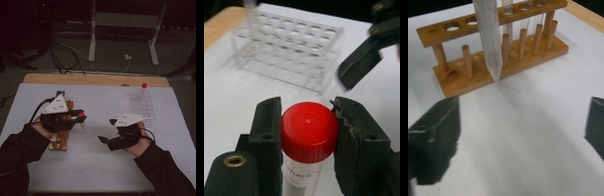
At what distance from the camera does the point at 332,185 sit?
29.2 cm

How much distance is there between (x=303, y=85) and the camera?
0.414m

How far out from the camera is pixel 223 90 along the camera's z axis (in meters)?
0.408

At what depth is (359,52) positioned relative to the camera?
0.688 feet

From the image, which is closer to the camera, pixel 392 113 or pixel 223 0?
pixel 392 113

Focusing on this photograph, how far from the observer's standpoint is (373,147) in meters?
0.073

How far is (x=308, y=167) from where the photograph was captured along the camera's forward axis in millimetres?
93

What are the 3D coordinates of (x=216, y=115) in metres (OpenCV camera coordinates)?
(-0.123, 0.025, 0.369)

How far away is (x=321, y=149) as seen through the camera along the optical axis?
0.285 ft

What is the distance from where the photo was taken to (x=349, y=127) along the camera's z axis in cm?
8.3

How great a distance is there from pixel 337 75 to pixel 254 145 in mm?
146

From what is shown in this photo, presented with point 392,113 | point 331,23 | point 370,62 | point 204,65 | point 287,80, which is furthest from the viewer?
point 331,23

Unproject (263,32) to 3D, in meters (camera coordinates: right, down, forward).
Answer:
(-0.059, -0.100, 0.401)

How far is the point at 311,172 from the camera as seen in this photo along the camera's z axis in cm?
9.6

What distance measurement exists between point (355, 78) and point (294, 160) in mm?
140

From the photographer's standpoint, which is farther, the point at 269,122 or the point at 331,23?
the point at 331,23

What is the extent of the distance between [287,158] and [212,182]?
0.036m

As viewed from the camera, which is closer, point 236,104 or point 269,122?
point 269,122

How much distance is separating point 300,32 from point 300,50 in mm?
44

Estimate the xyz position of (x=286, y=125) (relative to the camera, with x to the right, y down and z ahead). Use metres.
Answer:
(-0.005, 0.009, 0.087)

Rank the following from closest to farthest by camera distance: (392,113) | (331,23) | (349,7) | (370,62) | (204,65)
(370,62), (392,113), (204,65), (331,23), (349,7)

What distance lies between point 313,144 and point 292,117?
11 millimetres

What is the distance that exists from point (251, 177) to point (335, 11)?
3.202ft
